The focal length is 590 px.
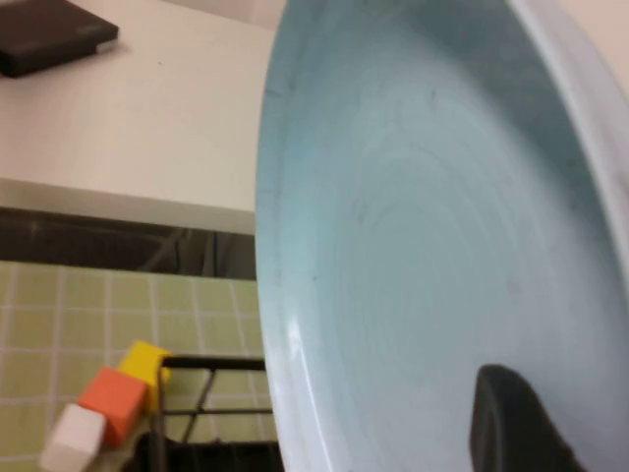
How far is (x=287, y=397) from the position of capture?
229mm

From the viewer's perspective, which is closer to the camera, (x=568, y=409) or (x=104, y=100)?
(x=568, y=409)

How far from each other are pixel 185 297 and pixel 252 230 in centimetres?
13.4

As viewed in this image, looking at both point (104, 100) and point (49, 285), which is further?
point (104, 100)

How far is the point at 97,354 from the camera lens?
0.47 meters

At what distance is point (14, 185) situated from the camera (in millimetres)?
558

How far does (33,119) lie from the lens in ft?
2.08

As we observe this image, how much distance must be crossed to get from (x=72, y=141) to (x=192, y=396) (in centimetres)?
31.6

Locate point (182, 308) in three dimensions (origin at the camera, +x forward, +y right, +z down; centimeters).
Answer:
(53.9, -11.8, 5.4)

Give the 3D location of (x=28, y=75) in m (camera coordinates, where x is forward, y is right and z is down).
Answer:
(0.701, -0.331, -0.203)

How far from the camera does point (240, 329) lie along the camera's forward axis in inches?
21.19

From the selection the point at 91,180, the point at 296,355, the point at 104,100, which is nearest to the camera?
the point at 296,355

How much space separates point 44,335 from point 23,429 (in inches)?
3.34

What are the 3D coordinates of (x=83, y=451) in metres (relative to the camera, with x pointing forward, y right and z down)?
(0.387, -0.148, 0.131)

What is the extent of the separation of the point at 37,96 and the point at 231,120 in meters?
0.22

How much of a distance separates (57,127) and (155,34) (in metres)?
0.33

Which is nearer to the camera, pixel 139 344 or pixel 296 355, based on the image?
pixel 296 355

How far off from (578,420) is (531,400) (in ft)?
0.05

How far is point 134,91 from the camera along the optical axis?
74.9 centimetres

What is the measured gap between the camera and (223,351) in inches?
20.19

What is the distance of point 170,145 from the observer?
26.73 inches

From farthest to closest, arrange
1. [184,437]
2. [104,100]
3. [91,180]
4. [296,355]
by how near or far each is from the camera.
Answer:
[104,100] > [91,180] > [184,437] > [296,355]

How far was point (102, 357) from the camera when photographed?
0.47 m
